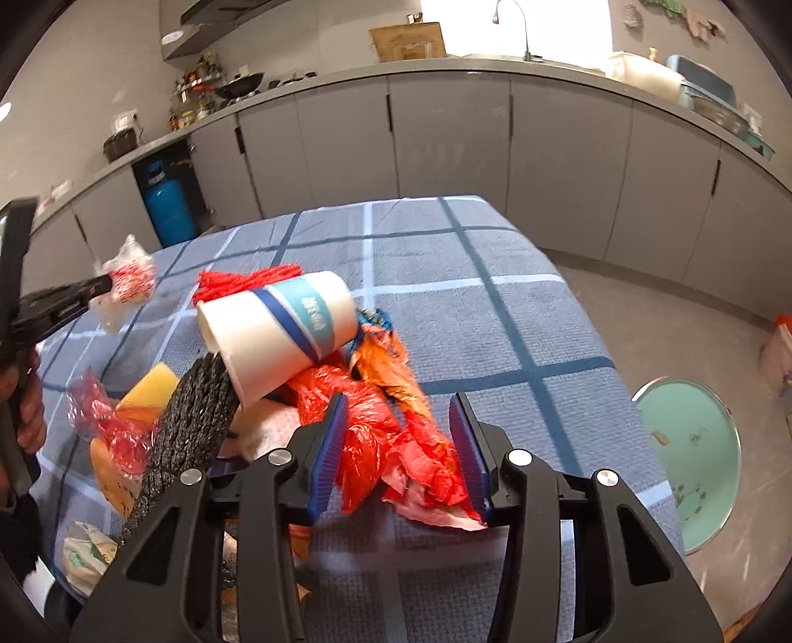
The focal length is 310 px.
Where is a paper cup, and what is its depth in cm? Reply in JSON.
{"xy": [268, 333], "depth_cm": 14.5}
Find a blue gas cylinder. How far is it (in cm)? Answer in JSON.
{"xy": [166, 204], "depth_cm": 132.9}
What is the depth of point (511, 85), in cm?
71.1
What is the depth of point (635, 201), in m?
0.780
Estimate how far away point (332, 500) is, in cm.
14.2
